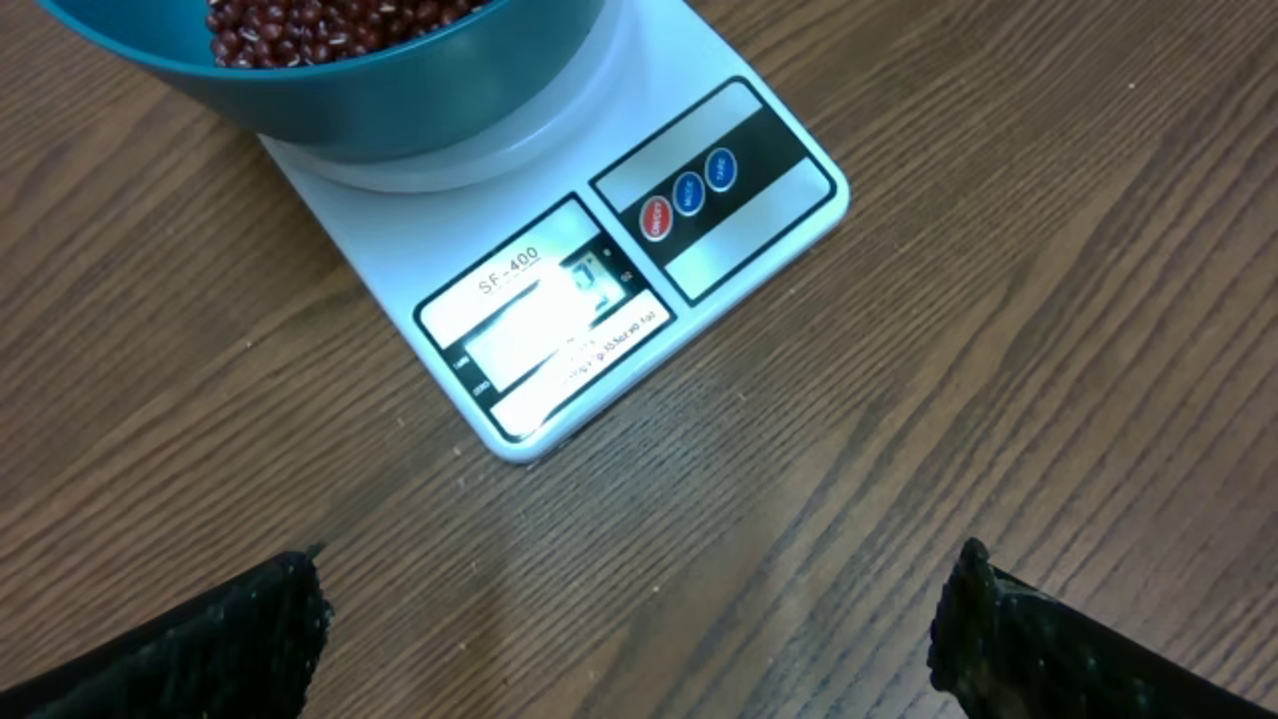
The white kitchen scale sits 214mm from the camera.
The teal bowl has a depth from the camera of 161mm.
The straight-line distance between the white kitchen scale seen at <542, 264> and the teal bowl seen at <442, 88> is 66mm.
